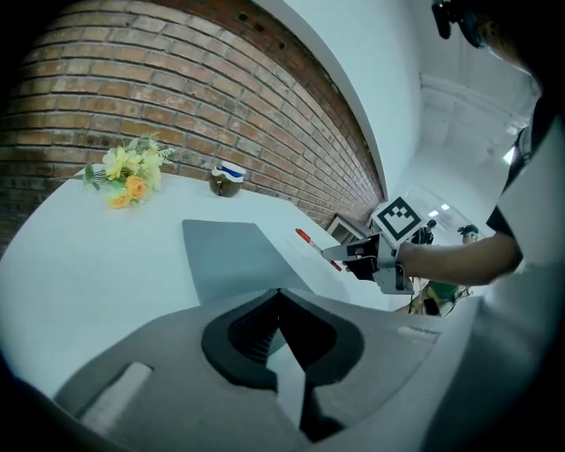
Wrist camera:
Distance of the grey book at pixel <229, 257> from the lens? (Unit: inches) Roughly 7.2 in.
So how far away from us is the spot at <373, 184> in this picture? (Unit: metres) I'd estimate 1.604 m.
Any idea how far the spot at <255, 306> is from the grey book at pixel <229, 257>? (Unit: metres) Somewhere around 0.124 m.
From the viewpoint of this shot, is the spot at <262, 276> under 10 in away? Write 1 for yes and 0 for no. 1
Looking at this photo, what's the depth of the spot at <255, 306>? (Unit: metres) Its depth is about 0.074 m.
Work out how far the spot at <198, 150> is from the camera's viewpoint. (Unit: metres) Maybe 0.419 m.
